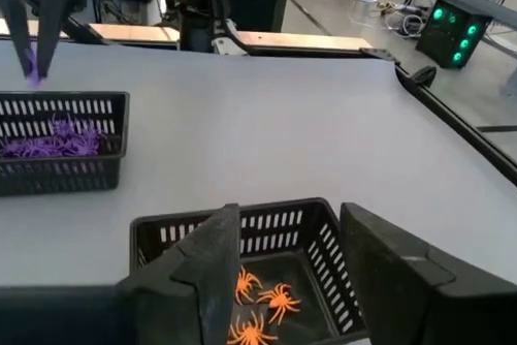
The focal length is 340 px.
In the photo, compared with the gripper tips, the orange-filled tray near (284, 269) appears lower.
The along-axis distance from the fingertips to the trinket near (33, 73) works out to 15.3 centimetres.
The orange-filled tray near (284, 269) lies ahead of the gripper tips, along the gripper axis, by 13.5 centimetres.
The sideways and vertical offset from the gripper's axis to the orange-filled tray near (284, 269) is 1.1 centimetres to the right and 12.3 centimetres down.
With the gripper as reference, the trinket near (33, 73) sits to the left.
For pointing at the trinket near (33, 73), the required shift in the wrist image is up.
